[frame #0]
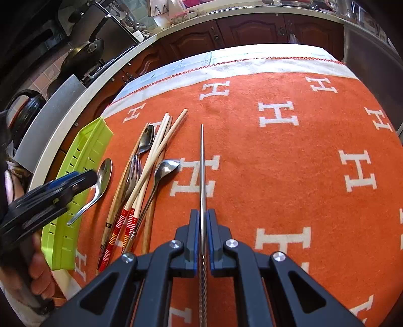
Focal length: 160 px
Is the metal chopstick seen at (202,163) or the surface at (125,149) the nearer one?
The metal chopstick seen at (202,163).
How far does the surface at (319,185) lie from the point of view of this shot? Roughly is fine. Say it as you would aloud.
Eleven centimetres.
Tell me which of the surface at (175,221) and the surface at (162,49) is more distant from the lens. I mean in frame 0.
The surface at (162,49).
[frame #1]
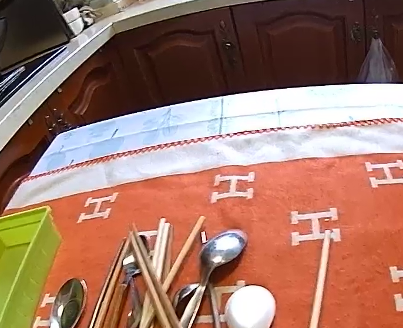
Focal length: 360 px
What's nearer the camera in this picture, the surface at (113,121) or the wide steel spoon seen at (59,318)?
The wide steel spoon seen at (59,318).
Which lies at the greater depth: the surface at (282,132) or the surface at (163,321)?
The surface at (282,132).
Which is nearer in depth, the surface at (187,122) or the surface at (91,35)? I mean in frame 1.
The surface at (187,122).
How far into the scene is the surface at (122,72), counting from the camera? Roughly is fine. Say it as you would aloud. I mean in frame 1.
One hundred ten centimetres.
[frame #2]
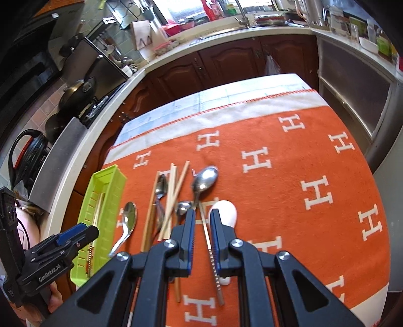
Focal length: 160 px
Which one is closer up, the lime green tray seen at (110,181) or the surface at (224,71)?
The lime green tray seen at (110,181).
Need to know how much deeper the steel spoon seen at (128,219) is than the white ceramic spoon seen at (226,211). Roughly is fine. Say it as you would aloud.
Seven centimetres.
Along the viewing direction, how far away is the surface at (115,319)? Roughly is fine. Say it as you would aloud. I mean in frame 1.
Thirty centimetres.
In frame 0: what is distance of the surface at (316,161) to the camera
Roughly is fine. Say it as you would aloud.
Twelve centimetres.
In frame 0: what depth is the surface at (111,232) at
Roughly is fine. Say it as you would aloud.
Fifteen centimetres.
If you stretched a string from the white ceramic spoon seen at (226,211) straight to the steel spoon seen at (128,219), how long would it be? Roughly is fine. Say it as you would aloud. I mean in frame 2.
Twenty centimetres.
